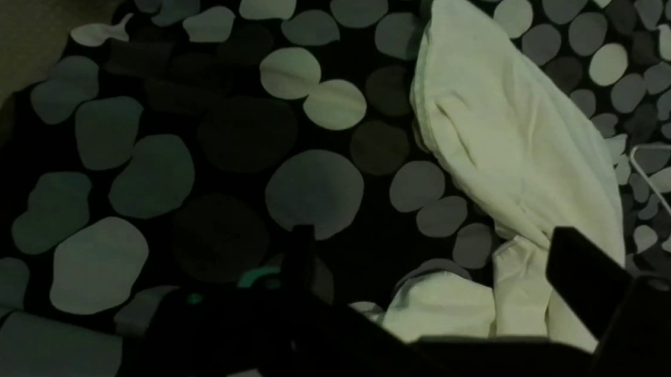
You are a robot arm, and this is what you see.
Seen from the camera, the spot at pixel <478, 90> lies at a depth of 39.9 cm.
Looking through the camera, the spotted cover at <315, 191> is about 38.1 cm away.
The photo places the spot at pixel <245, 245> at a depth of 37.0 cm.
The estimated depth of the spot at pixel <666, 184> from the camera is 54.0 cm.
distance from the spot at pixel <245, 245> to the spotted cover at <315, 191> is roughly 7.5 cm
